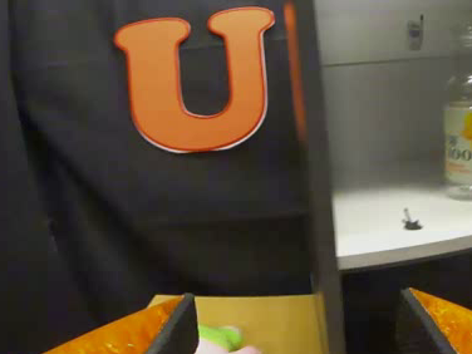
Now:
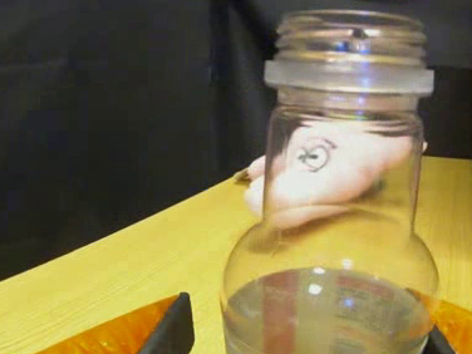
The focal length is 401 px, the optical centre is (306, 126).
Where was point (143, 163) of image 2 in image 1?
[23, 330]
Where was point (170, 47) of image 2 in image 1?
[6, 220]
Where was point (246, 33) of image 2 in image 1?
[75, 190]
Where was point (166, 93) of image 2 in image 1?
[18, 264]
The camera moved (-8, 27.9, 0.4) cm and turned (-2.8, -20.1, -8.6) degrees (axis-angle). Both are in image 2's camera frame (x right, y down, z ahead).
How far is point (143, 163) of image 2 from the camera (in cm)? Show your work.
Match in image 1: (23, 330)
Lens distortion: too large to triangulate
Depth ≈ 75.4 cm
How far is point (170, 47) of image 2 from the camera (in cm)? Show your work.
Match in image 1: (6, 220)
Lens distortion: too large to triangulate
Depth ≈ 75.7 cm
